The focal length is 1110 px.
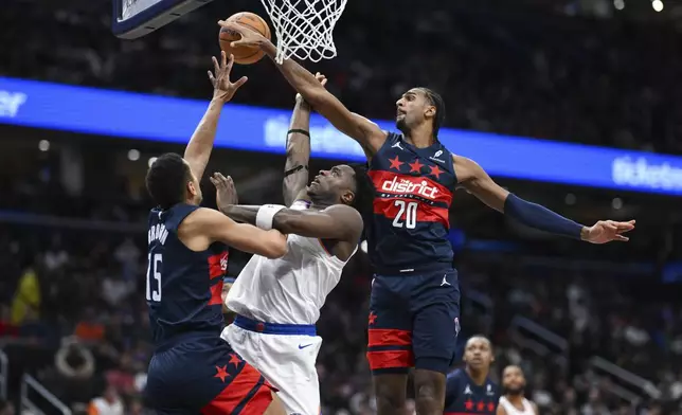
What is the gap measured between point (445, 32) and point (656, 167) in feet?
20.4

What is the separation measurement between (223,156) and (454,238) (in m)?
8.43

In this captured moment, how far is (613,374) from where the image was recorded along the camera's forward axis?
19359mm

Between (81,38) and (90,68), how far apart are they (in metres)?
1.37

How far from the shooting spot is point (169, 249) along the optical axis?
5211mm

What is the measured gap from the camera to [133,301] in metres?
16.5

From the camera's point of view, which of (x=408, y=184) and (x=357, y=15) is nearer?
(x=408, y=184)

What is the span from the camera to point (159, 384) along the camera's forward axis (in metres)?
5.16

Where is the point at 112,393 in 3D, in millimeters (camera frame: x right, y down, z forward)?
(-2631, 2143, 12828)

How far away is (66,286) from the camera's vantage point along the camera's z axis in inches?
628

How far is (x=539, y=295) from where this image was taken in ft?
73.9

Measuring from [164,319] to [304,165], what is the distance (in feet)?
5.87

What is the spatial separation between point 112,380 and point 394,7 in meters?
12.5

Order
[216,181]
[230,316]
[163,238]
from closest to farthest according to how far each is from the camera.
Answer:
[163,238] < [216,181] < [230,316]

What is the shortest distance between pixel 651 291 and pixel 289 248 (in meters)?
21.1

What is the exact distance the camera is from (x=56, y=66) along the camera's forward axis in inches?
674

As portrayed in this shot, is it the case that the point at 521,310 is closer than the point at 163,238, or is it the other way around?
the point at 163,238

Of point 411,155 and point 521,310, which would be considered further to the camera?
point 521,310

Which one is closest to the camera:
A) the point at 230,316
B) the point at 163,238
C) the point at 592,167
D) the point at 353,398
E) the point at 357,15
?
the point at 163,238

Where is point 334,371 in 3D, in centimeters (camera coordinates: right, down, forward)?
(-10, 238, 1619)

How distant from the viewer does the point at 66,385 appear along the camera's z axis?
13.5 metres

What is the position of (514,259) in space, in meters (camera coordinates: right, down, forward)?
(3.75, 1.14, 24.09)

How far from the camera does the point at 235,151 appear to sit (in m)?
17.0
